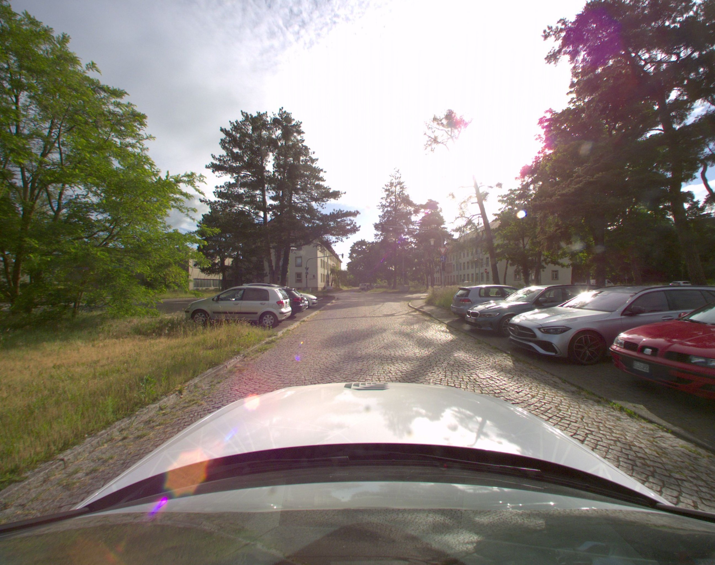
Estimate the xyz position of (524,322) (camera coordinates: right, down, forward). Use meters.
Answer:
(3.57, 0.91, 5.89)

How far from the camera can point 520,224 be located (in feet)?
110

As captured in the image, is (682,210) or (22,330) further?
(682,210)

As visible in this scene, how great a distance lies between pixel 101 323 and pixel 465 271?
3145 inches

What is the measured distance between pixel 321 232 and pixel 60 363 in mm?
23760

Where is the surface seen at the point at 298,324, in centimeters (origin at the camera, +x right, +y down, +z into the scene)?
(-270, 180, 1121)

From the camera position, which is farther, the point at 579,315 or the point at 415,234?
the point at 415,234

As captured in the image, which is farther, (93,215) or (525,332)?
(93,215)

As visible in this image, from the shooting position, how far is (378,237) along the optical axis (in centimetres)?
5570

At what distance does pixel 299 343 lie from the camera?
23.6 feet

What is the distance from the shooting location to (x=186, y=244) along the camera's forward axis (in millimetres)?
8720

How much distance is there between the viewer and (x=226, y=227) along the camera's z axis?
23817 mm

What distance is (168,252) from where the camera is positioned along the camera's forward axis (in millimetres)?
9879

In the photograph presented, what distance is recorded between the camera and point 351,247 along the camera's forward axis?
70.8m

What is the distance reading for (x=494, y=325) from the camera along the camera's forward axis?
783cm

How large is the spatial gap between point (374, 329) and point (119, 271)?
7.92 m

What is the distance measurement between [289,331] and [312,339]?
7.52 feet

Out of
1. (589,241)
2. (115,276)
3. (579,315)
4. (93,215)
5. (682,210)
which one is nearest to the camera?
(579,315)

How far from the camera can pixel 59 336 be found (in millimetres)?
6781

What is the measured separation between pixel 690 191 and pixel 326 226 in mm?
22826

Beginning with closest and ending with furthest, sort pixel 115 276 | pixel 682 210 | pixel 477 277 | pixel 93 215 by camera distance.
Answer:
pixel 115 276, pixel 93 215, pixel 682 210, pixel 477 277

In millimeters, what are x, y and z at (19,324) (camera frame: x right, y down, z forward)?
(-9544, 1181, 7447)

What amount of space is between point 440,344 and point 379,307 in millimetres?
11073
